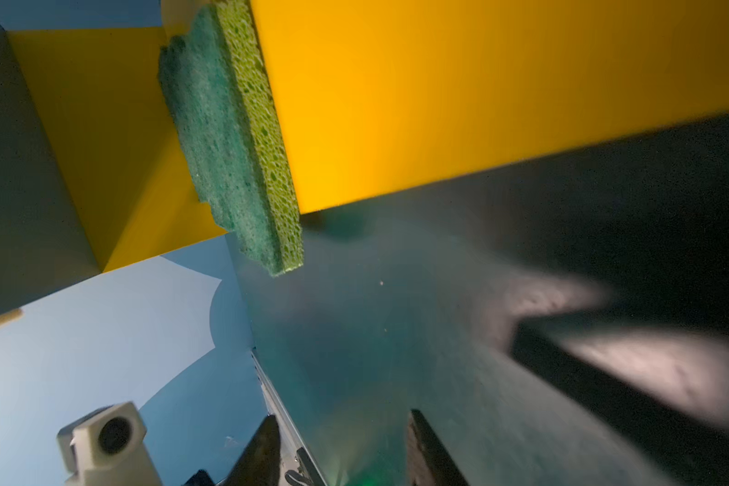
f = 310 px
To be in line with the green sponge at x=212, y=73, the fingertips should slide 0.054 m left.
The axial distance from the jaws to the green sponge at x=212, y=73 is 0.098 m.
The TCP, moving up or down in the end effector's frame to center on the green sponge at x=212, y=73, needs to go 0.092 m up.
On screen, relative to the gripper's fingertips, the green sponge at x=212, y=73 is higher.
